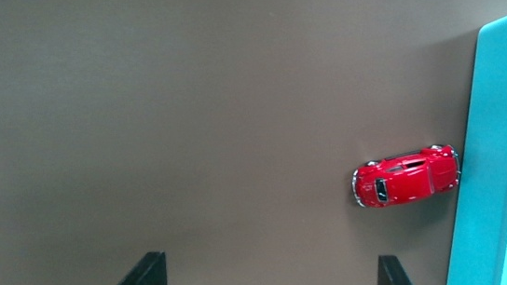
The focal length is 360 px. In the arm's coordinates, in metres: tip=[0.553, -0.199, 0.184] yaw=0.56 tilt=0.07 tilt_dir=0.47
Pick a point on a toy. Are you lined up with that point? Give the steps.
Toy: at (406, 176)
Where the gripper would land: (271, 171)
Gap right in the picture ≈ 0.112 m
Gap up in the picture ≈ 0.003 m
Picture right, in the arm's axes = (cos(yaw), sin(yaw)) = (cos(0.56), sin(0.56)) = (0.847, 0.531)
Picture up, in the arm's axes = (-sin(yaw), cos(yaw)) = (-0.531, 0.847)
Move = gap right × picture right + gap up × picture up = 0.112 × (0.847, 0.531) + 0.003 × (-0.531, 0.847) = (0.093, 0.062) m
Goal = tip + move = (0.553, -0.199) + (0.093, 0.062) = (0.646, -0.137) m
Distance to move = √(0.093² + 0.062²) = 0.112 m
Lined up (within 0.02 m)? 0.112 ≥ 0.02, so no
